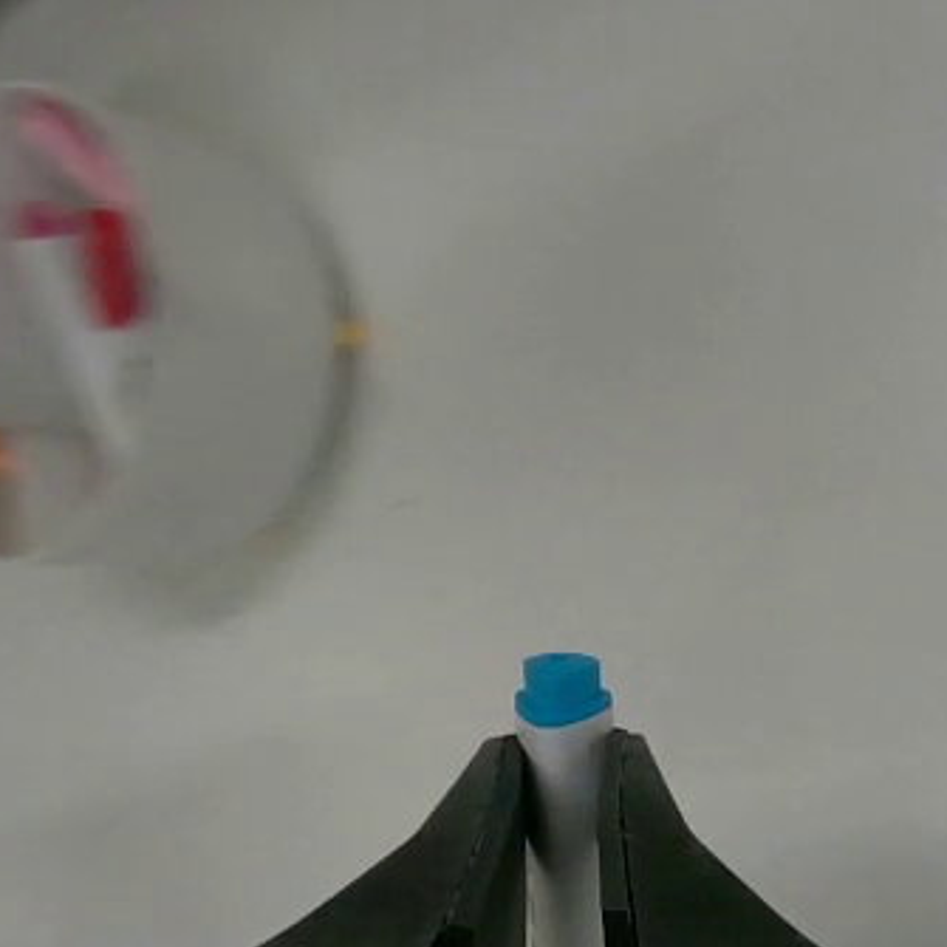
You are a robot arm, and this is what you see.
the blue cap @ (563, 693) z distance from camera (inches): 6
